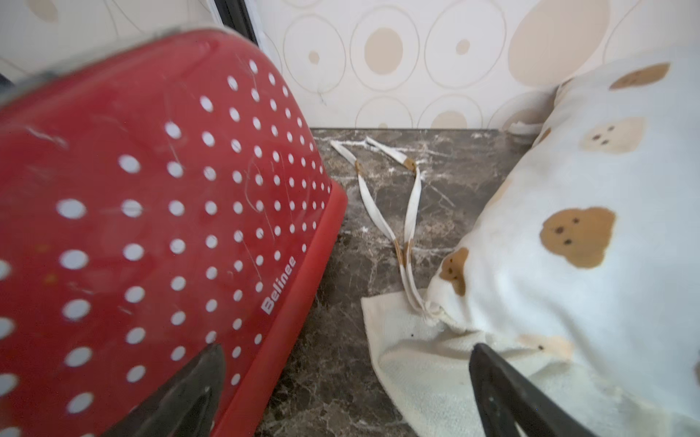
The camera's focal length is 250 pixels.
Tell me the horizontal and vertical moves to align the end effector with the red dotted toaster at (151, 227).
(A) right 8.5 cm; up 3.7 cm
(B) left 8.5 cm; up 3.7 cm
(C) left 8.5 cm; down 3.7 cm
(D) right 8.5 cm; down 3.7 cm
(B) left 8.5 cm; up 3.7 cm
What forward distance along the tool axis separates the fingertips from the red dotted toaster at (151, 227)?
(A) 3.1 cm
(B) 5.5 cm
(A) 3.1 cm
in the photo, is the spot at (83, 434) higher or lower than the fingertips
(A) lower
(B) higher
(A) lower
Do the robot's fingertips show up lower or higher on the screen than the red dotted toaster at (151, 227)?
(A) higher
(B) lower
(B) lower
